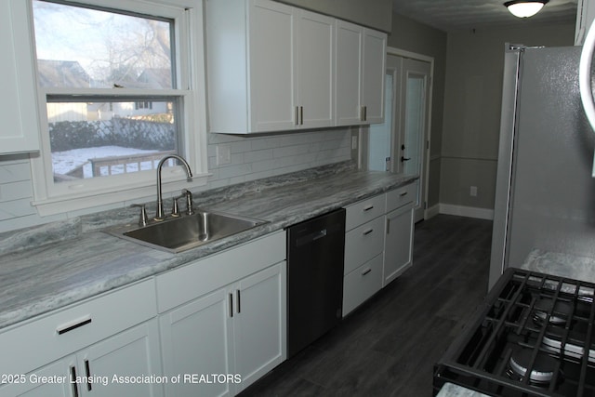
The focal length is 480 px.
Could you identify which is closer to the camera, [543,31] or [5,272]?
[5,272]

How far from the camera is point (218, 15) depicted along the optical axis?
9.02 feet

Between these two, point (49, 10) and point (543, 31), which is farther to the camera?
point (543, 31)

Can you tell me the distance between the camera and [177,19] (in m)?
2.68

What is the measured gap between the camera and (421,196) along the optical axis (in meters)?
6.02

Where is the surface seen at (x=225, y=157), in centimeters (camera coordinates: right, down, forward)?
(-46, -26, 304)

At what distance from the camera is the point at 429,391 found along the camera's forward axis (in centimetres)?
257

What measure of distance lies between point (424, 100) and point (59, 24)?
4.50 meters

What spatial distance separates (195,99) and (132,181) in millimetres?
621

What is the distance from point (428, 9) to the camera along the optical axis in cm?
471

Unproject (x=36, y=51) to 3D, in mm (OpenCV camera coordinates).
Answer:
(-1162, -655, 2127)

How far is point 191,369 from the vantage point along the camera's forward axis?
211 centimetres

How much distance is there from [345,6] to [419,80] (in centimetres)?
259

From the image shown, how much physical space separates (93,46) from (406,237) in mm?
2786

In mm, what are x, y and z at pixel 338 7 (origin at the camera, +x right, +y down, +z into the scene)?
(288, -1324, 3316)

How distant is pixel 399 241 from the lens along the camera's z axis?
3916 millimetres

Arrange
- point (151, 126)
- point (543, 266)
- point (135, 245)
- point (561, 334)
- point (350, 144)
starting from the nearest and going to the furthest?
1. point (561, 334)
2. point (543, 266)
3. point (135, 245)
4. point (151, 126)
5. point (350, 144)

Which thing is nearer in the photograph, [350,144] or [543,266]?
[543,266]

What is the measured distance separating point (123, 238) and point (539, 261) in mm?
1777

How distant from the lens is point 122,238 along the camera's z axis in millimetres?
2215

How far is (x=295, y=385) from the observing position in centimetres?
264

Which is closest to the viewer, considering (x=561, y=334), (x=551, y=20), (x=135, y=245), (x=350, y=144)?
(x=561, y=334)

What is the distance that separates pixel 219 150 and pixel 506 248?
175 centimetres
